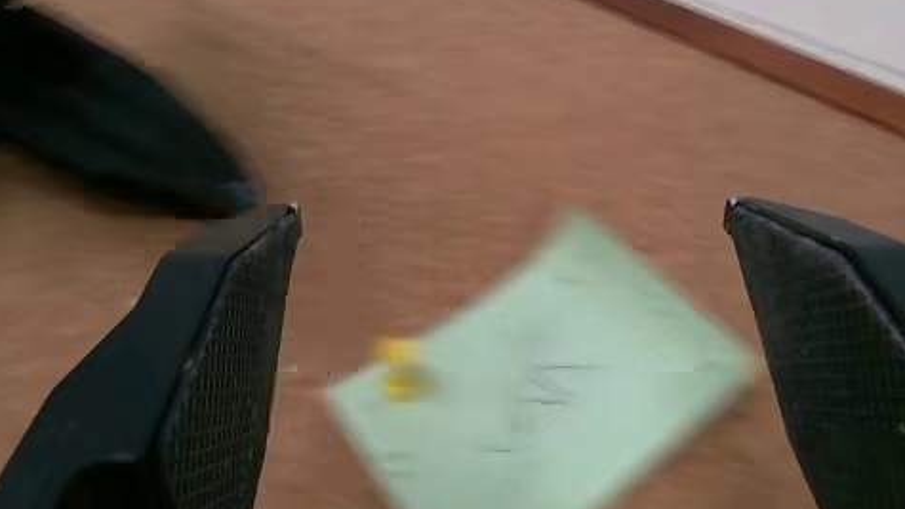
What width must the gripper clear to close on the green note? 2.0 in.
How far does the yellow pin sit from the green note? 1.2 in.
